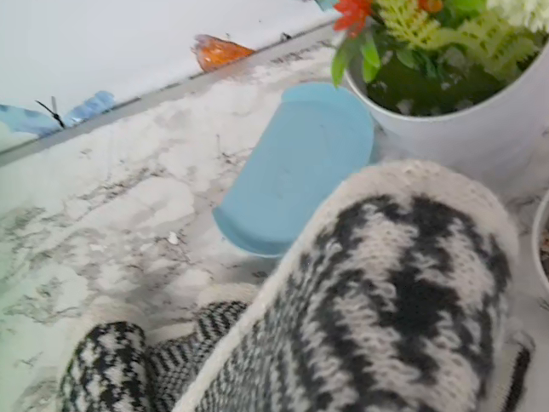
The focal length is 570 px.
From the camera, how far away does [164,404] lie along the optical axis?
0.397m

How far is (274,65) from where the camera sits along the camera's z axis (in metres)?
0.555

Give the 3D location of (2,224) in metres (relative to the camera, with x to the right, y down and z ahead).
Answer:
(-0.274, 0.024, 0.643)

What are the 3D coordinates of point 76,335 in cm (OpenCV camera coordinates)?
(-17.1, 11.1, 52.8)

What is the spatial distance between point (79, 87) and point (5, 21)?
0.087 meters

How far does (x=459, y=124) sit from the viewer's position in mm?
309

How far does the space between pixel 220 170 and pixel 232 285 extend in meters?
0.111

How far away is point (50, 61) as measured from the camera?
0.622 metres

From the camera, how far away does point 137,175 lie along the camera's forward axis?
1.895 ft

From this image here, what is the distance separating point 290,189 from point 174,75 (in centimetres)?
22.3

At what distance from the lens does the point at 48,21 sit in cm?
58.2

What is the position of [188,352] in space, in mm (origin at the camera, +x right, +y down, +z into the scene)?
(-61, 104, 430)

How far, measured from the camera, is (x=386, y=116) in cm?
32.5

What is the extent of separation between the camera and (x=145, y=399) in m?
0.398

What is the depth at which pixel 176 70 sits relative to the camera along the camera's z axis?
62.7 centimetres
